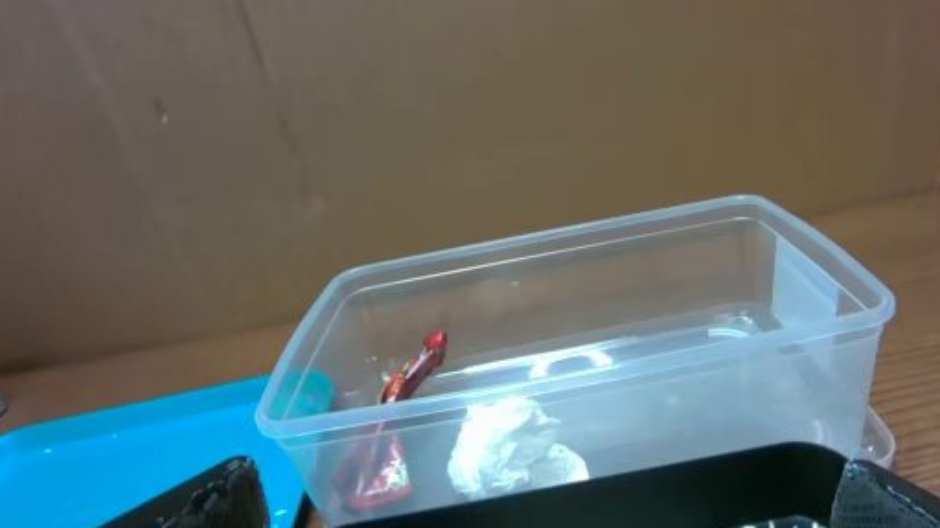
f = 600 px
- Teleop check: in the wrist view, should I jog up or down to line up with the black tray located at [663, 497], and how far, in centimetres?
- down 15.3 cm
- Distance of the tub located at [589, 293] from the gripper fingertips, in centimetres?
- 36.6 cm
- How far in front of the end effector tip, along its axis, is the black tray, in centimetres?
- 15.1 cm
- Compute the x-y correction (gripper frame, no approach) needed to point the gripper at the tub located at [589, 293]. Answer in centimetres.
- right 3.0 cm, down 13.4 cm
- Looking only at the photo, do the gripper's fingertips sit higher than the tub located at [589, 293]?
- no
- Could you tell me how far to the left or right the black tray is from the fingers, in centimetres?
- right 5.7 cm
